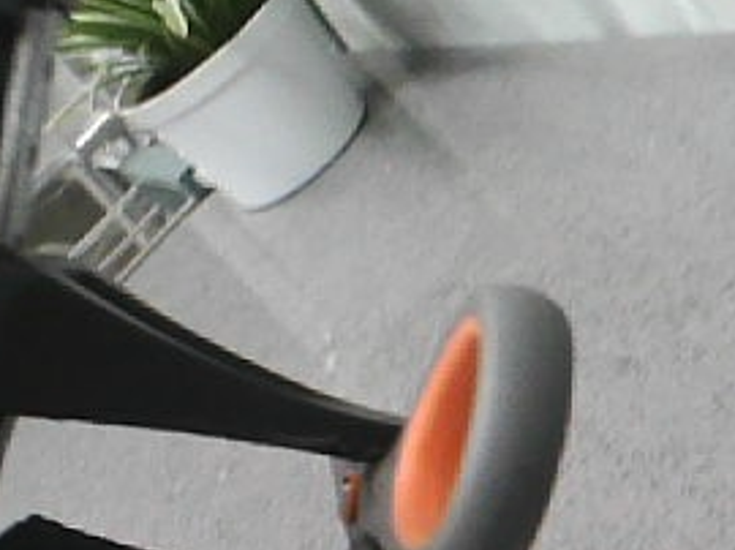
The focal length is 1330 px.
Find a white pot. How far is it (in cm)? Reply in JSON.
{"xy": [270, 110], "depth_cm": 104.5}
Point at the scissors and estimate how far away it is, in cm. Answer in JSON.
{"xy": [445, 513], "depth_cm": 15.7}
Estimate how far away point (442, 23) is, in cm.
109.5
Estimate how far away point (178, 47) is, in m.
1.011
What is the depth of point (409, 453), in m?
0.182
